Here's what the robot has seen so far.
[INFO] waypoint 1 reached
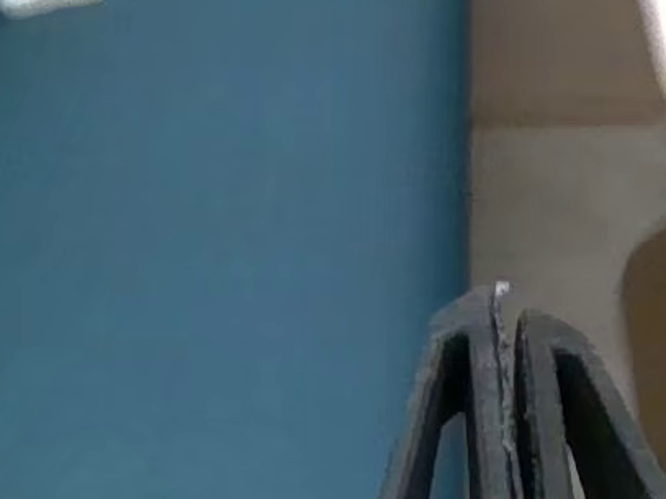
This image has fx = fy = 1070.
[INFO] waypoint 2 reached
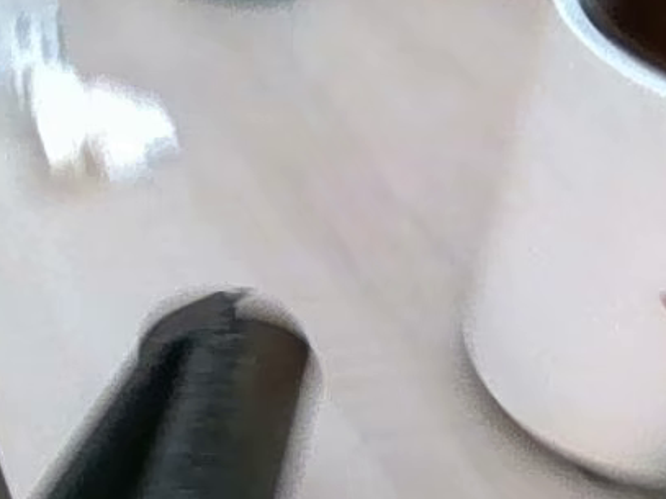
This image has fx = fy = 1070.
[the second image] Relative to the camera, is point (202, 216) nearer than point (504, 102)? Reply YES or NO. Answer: YES
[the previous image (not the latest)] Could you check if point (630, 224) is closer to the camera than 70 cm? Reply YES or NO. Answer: NO
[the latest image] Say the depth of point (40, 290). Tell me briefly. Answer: The camera is separated from point (40, 290) by 70.2 cm.
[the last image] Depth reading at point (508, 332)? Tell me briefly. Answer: The distance from the camera to point (508, 332) is 63.1 cm.
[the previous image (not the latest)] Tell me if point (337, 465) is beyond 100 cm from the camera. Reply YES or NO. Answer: NO
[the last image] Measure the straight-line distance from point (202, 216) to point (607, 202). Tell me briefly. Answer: The segment joining point (202, 216) and point (607, 202) has a length of 33.7 cm.
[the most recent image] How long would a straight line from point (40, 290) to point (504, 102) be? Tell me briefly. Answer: From point (40, 290) to point (504, 102) it is 45.6 cm.
